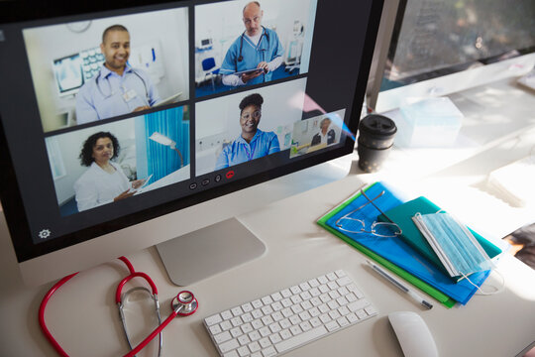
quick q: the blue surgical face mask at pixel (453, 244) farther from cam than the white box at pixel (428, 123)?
no
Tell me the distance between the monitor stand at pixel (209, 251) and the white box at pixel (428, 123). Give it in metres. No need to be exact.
0.6 meters
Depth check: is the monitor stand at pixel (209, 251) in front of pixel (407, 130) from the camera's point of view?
yes
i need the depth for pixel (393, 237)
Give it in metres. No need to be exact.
1.4 meters
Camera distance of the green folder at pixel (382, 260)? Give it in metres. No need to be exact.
1.4 meters
